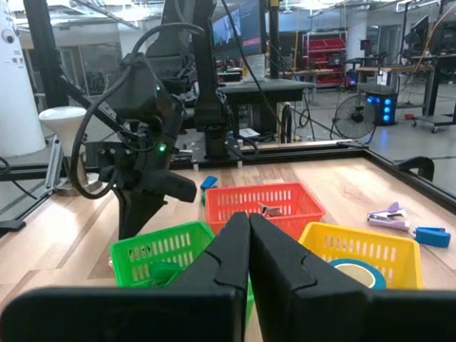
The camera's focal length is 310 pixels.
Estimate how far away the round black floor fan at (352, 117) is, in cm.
349.1
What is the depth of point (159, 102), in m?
0.370
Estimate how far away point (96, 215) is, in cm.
55.4
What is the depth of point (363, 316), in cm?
3.6
